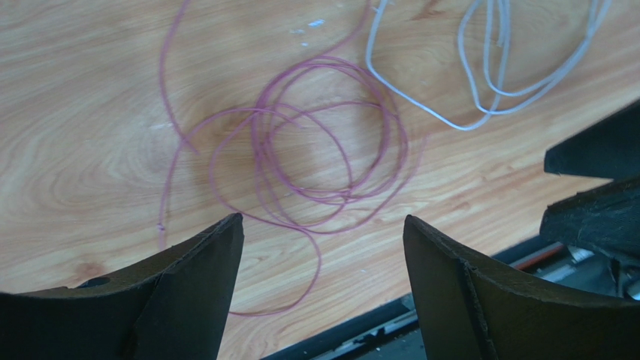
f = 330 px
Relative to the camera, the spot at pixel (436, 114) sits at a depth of 21.2cm.
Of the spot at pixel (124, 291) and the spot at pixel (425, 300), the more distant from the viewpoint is the spot at pixel (425, 300).
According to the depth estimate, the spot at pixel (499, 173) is 25.6cm from the camera.
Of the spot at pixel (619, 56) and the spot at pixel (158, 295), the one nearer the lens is the spot at pixel (158, 295).
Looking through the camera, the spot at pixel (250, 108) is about 19.1cm away.
